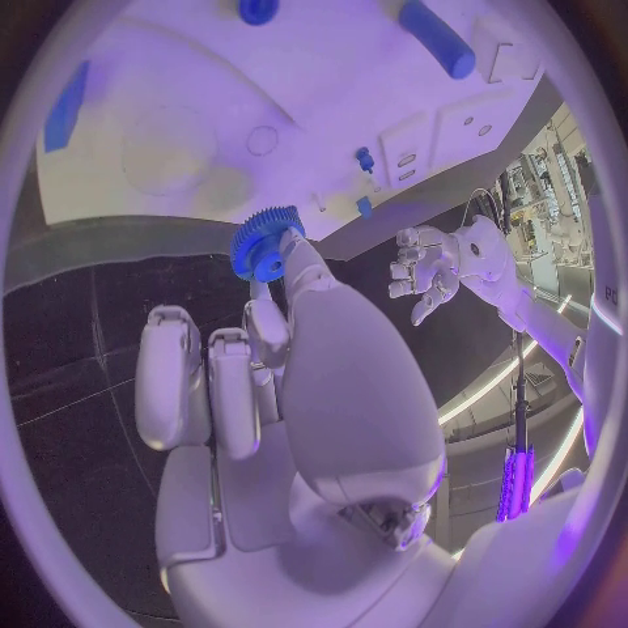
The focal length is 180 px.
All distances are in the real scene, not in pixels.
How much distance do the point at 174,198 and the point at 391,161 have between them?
0.216 m

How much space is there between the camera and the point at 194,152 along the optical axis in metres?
0.081

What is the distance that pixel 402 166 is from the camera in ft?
0.556

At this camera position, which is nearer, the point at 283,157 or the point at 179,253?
the point at 283,157

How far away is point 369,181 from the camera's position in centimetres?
20.2

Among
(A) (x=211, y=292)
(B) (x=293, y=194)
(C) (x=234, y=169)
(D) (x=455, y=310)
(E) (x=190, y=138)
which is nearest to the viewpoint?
(E) (x=190, y=138)

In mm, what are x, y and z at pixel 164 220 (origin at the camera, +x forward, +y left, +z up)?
(117, 129, 67)

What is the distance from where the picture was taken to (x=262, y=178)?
13.6cm

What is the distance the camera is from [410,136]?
4.80 inches

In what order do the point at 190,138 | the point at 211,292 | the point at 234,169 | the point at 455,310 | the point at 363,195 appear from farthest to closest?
1. the point at 455,310
2. the point at 211,292
3. the point at 363,195
4. the point at 234,169
5. the point at 190,138

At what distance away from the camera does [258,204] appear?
16.9 cm

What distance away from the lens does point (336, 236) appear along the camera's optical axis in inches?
14.98

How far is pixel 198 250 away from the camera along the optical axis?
0.198 m

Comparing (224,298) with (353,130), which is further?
(224,298)

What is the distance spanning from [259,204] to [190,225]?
0.075 m

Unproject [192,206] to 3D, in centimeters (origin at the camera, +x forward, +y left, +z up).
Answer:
(12.3, 10.1, 7.5)

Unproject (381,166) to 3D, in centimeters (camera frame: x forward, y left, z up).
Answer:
(17.5, -8.8, 14.3)

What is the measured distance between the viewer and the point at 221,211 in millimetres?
151

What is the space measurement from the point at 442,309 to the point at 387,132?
110.6 cm

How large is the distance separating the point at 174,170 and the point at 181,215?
49 mm

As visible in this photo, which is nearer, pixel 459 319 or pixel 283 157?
pixel 283 157

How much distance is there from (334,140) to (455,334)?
1.285 meters

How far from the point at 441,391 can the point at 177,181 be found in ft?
4.925
